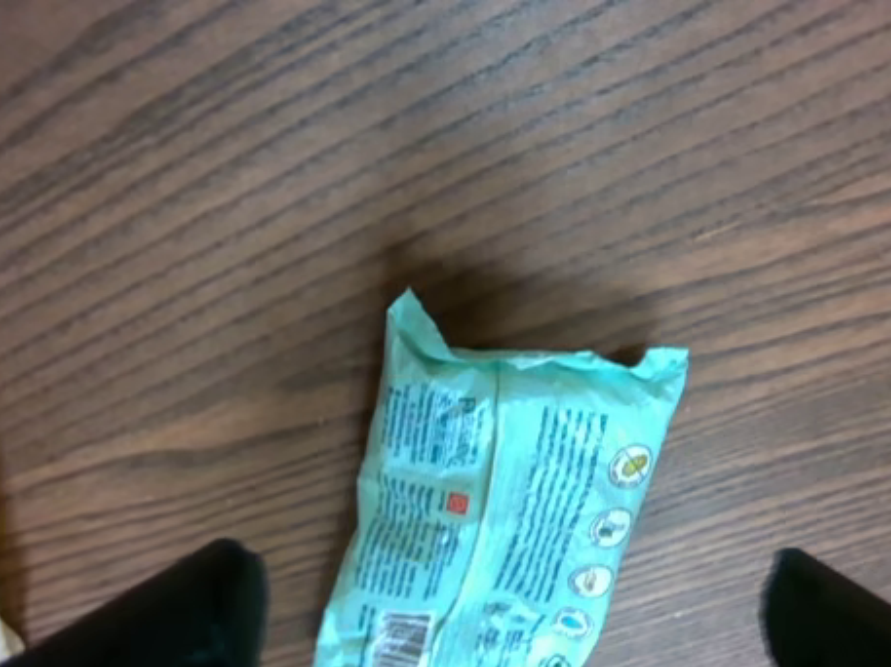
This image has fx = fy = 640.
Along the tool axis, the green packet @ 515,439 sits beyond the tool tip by 56 mm.
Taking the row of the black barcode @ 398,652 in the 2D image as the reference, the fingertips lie above it.
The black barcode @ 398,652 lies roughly 104 mm from the fingertips.
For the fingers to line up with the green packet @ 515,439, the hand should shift 3 mm to the right.
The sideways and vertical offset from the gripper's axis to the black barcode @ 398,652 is 30 mm to the left and 84 mm down.
